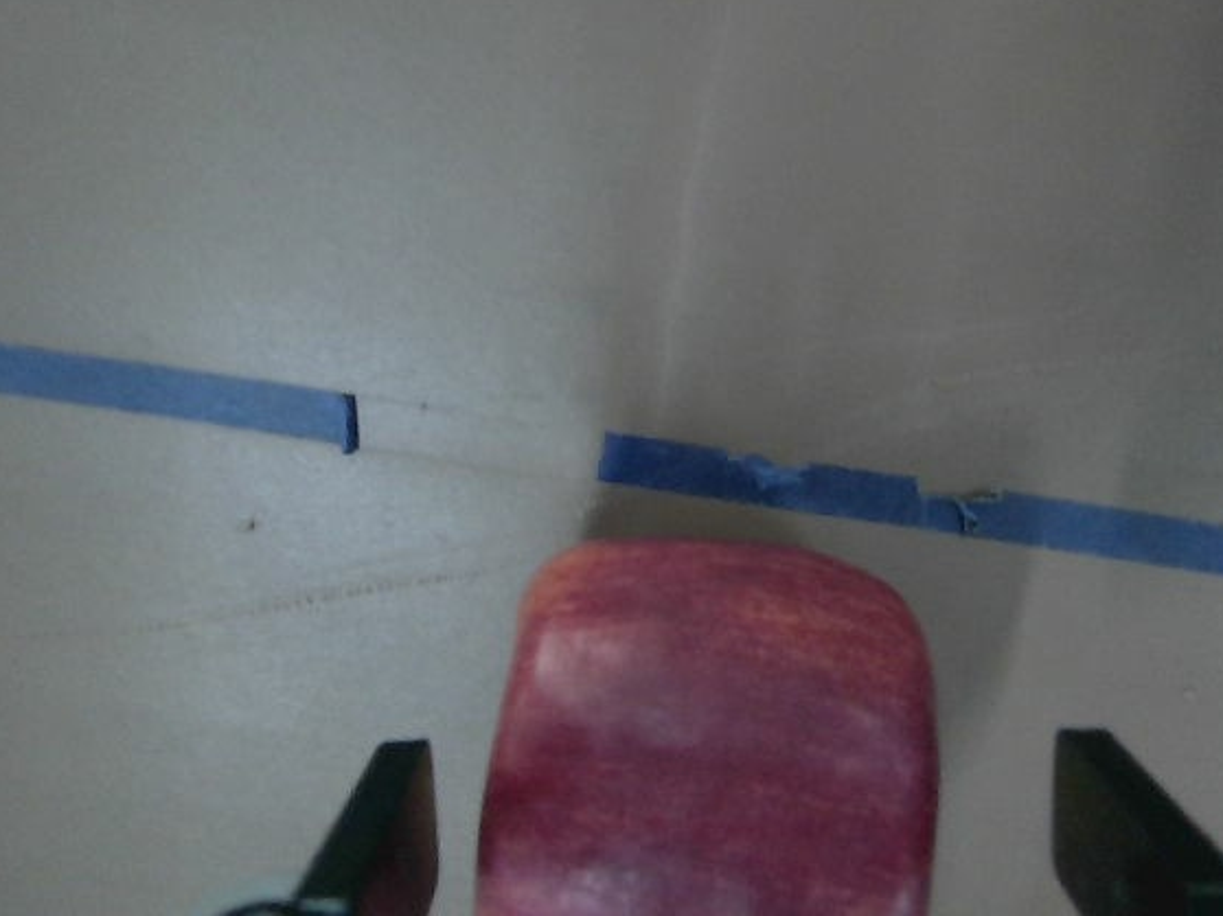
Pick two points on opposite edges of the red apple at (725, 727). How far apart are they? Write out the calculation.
True span ≈ 6.0 cm
Edges: (500, 727), (932, 727)
Span in pixels = 932 - 500 = 432 px
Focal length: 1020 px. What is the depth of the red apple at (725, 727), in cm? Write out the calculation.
Depth = focal length × true span / span in pixels = 1020 × 6.0 / 432 = 14.2 cm
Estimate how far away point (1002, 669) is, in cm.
19.8
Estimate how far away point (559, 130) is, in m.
0.178
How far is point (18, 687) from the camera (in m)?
0.208
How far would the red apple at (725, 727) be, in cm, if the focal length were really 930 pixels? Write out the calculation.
Depth = focal length × true span / span in pixels = 930 × 6.0 / 432 = 12.9 cm
